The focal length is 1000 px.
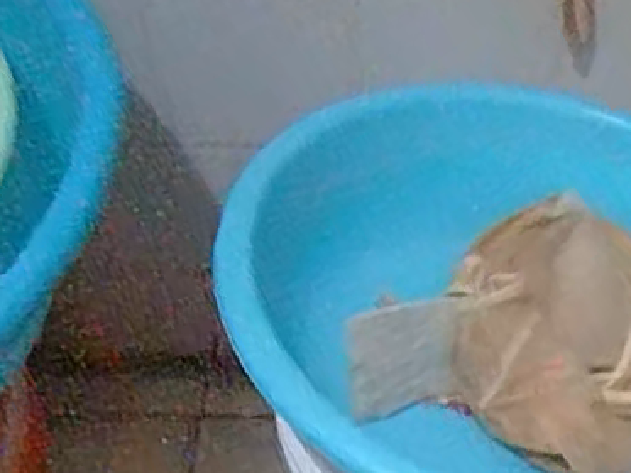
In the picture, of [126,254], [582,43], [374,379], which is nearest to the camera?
[374,379]

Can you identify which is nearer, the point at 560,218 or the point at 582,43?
the point at 560,218

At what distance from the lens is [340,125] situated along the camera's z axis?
63.1 cm

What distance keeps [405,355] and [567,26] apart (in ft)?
1.045

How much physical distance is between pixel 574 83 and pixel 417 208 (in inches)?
8.77

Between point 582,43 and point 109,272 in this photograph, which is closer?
point 109,272

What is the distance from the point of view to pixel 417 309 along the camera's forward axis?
581 mm

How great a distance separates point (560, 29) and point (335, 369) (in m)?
0.350

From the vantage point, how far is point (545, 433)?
56.4cm

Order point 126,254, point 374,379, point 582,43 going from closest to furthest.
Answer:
1. point 374,379
2. point 126,254
3. point 582,43

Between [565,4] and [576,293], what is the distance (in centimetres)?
25.4

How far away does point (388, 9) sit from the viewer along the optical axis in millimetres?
758

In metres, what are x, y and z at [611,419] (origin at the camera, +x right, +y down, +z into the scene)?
(0.171, 0.106, 0.573)

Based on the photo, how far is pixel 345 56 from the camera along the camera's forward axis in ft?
2.613

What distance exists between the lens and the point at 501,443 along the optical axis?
56.9cm

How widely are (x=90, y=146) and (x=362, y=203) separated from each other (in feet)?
0.781

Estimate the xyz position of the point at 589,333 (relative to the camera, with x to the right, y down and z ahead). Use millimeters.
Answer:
(165, 59, 599)

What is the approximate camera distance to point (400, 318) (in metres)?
0.581

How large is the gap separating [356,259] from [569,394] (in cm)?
15.1

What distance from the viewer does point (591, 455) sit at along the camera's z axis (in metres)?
0.562

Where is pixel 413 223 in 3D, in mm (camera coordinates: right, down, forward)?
(63, -8, 644)

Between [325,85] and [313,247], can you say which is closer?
[313,247]

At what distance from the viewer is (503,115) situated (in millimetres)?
667
